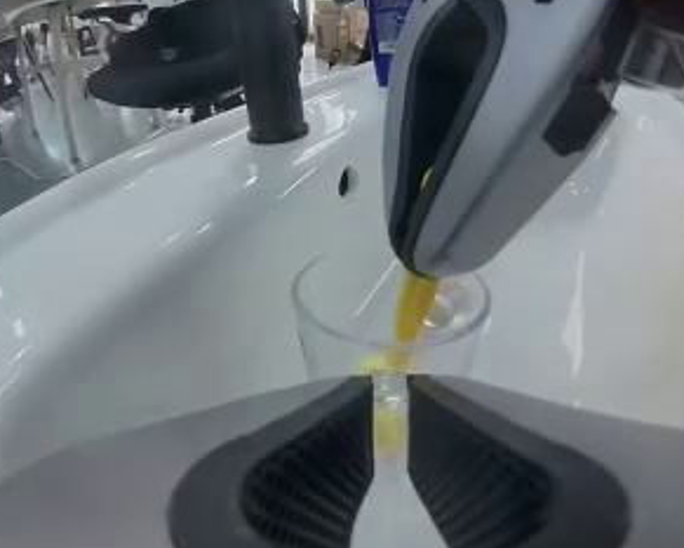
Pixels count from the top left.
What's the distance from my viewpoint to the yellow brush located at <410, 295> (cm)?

13.3 centimeters

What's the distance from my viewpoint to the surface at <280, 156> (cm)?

22.3 centimeters

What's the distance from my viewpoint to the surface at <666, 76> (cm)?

9.3 centimeters

